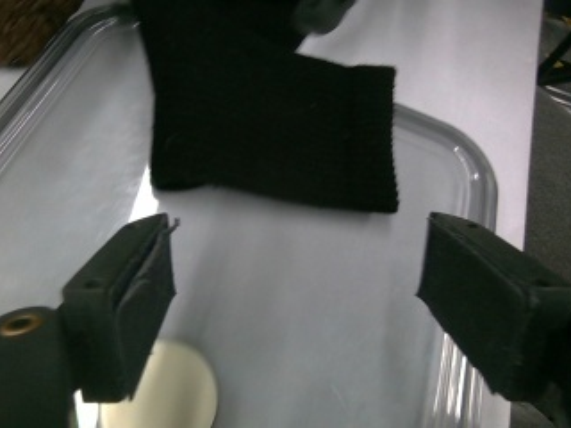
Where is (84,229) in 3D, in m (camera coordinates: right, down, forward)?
(-0.073, 0.005, 0.136)

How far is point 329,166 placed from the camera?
15.4 centimetres

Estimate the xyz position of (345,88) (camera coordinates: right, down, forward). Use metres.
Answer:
(0.025, -0.054, 0.167)

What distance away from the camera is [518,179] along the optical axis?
188mm

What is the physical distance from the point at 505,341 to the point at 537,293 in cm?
1.1

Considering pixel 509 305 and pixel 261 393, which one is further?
pixel 261 393

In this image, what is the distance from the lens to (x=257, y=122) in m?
0.148

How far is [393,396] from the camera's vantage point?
138 mm

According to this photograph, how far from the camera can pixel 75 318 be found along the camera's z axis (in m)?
0.062

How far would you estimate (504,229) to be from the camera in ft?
0.574

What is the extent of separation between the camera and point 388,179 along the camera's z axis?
154 mm

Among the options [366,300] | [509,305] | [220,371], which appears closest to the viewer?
[509,305]

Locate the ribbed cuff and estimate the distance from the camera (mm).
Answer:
(345,134), 159 mm

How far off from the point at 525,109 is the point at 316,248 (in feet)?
0.464

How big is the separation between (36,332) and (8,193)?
0.100 m

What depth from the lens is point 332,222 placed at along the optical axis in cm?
15.8

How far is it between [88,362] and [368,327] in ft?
0.343

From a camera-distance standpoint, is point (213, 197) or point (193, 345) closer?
point (193, 345)
